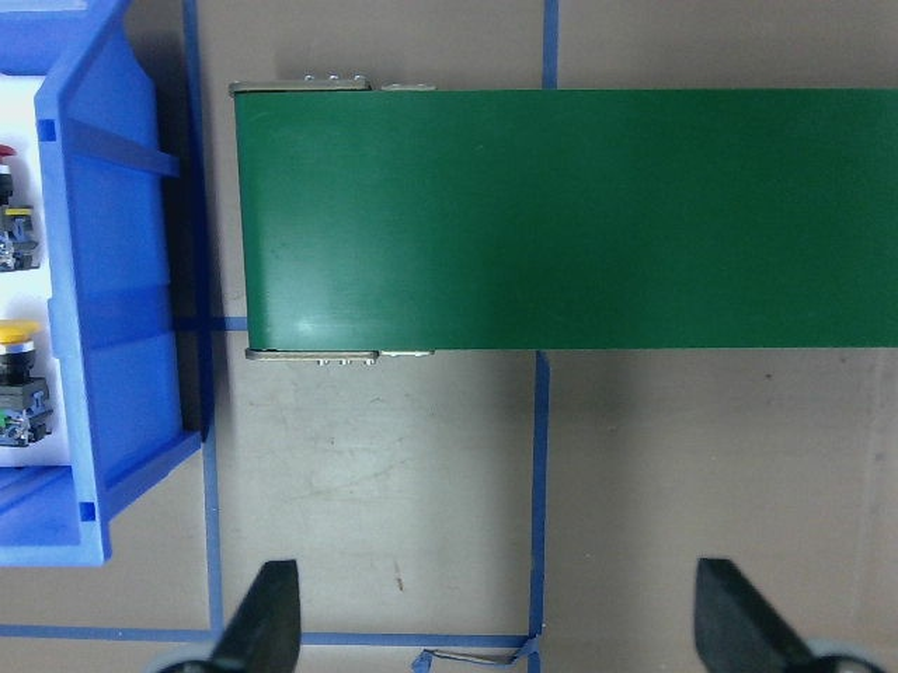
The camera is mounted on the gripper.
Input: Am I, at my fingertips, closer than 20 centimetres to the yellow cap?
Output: No
